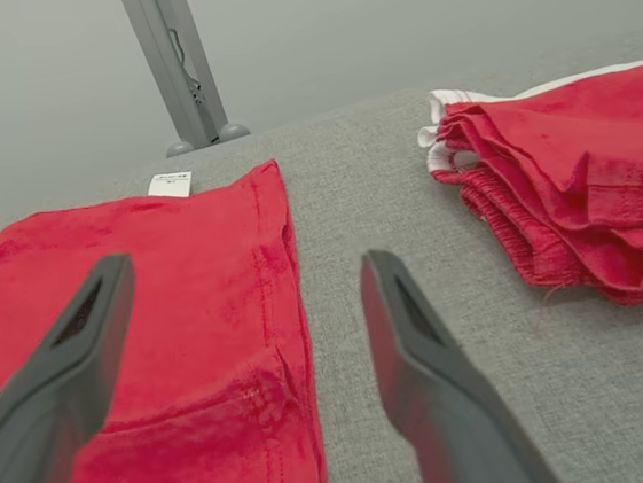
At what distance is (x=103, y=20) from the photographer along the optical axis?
0.601 m

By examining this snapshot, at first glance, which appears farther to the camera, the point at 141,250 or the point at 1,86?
the point at 1,86

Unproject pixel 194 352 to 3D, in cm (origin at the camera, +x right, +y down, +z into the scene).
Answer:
(-5.6, 4.9, 24.4)

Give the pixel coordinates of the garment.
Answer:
[149, 278]

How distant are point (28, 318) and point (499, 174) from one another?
24.6 cm

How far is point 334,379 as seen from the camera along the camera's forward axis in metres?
0.225

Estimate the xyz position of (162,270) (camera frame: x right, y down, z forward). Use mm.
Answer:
(-86, 15, 296)

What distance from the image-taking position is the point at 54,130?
0.666 m

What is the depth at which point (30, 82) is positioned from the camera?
0.626 m

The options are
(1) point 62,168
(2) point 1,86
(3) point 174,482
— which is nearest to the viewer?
(3) point 174,482

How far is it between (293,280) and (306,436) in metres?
0.080

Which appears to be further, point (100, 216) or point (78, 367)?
point (100, 216)

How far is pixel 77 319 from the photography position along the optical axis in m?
0.086

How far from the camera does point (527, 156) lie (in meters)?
0.238

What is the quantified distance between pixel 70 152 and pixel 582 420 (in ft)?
2.154

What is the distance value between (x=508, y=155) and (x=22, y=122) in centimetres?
61.2

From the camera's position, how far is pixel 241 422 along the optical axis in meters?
0.203

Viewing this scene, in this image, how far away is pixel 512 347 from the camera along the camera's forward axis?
0.226m
